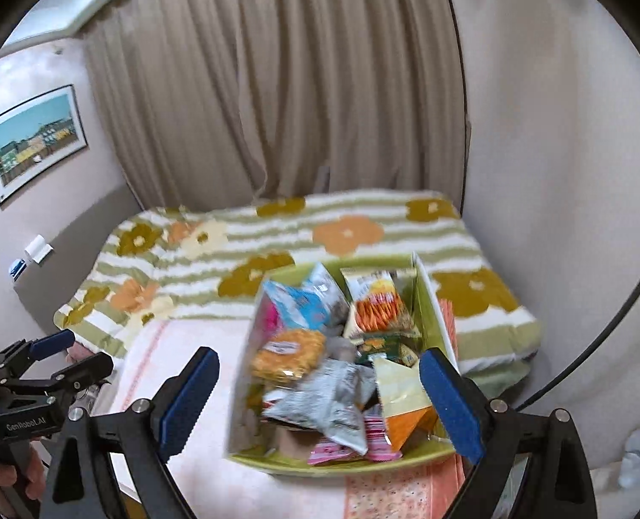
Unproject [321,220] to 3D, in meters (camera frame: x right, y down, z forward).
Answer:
(0.007, -0.170, 1.136)

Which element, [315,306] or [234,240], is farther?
[234,240]

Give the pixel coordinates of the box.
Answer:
(337, 466)

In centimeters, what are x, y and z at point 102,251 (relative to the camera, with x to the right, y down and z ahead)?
(-122.8, -7.6, 108.7)

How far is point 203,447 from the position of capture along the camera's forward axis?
30.9 cm

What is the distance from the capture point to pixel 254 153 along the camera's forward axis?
1248mm

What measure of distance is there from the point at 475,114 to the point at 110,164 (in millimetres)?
2184

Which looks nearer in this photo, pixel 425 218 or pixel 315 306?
pixel 315 306

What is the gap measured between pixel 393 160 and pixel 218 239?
1018 mm

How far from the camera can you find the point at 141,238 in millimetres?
1203

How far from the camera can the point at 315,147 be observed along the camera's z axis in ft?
4.355

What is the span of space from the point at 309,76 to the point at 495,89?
0.860m

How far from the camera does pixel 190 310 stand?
82.0cm

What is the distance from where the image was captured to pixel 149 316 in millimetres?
812

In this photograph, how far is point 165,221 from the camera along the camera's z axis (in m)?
1.358

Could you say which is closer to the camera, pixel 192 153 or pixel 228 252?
pixel 228 252

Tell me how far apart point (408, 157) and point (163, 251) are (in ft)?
4.618

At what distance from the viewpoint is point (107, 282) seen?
925 mm
